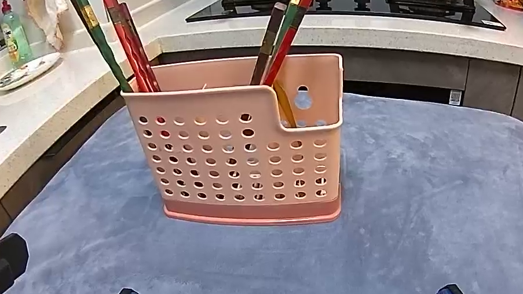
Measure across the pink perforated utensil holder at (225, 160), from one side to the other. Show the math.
Real span ≈ 15.7 cm
Opposite edges: (231, 59), (239, 224)
Span in pixels = √((239 - 231)² + (224 - 59)²) = 165 px
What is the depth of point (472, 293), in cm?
26.6
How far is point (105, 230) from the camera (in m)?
0.35
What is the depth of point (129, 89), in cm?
27.3
